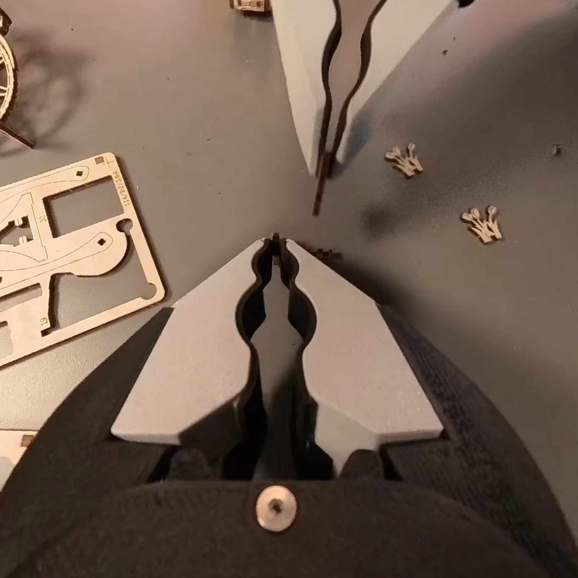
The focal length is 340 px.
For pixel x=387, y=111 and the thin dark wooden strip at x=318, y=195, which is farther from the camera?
pixel x=387, y=111
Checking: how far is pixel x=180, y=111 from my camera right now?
~19 centimetres
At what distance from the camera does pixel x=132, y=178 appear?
~18 centimetres
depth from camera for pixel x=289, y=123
~19 centimetres
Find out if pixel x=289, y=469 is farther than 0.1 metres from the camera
yep
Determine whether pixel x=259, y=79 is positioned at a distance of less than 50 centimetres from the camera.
yep
